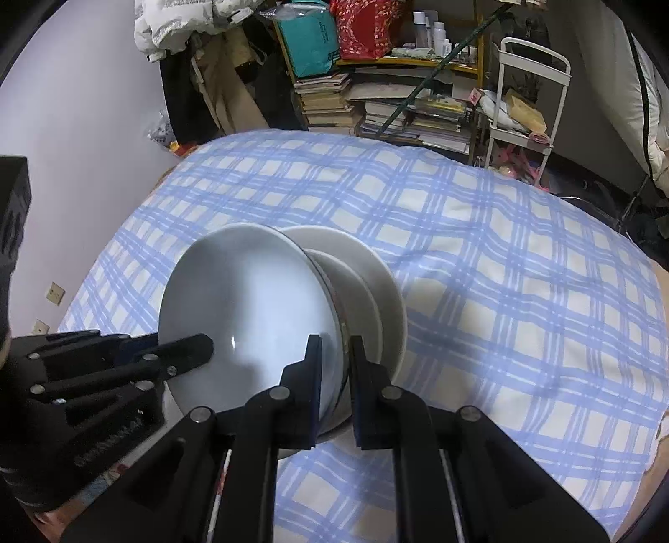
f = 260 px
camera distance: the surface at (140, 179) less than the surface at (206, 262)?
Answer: nope
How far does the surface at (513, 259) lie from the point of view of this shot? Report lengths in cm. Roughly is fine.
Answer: 20 cm
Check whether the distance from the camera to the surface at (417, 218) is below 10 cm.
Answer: nope
